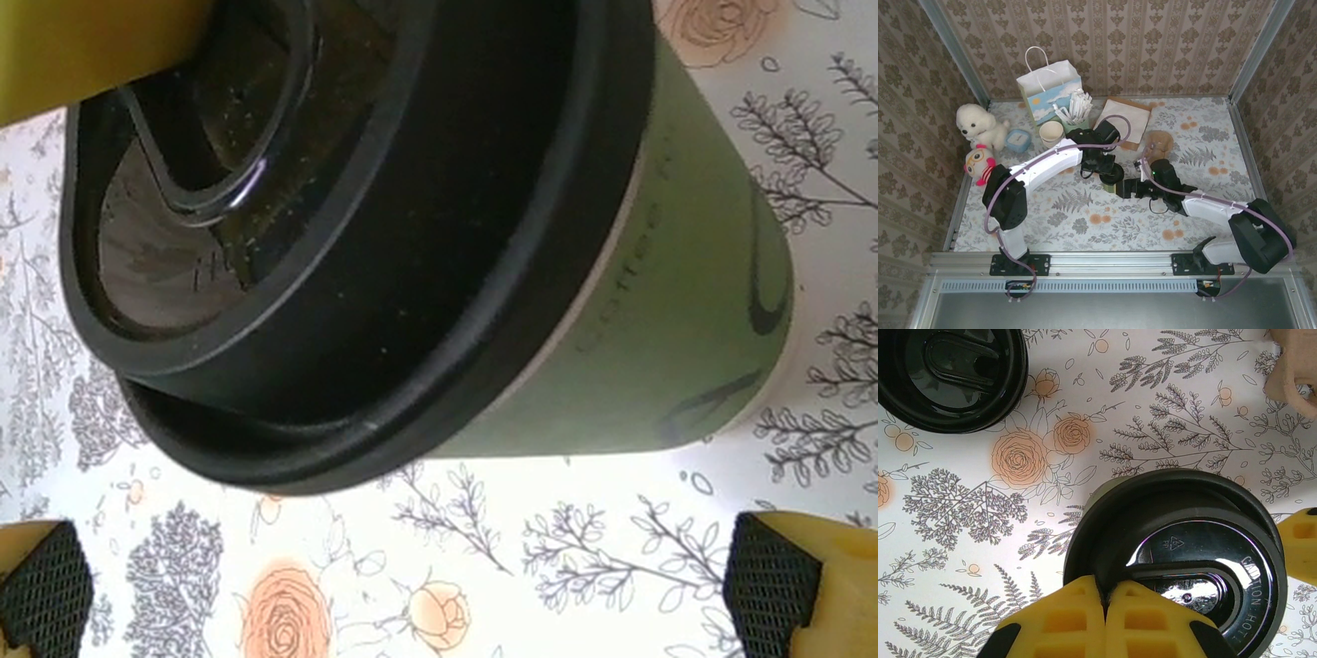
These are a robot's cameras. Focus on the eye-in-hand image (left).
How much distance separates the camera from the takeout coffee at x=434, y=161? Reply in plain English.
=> The camera depth at the takeout coffee at x=434, y=161 is 6.7 centimetres.
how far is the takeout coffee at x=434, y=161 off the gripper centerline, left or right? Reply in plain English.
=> Relative to the jaws, the side-to-side position of the takeout coffee at x=434, y=161 is 0.2 centimetres right.
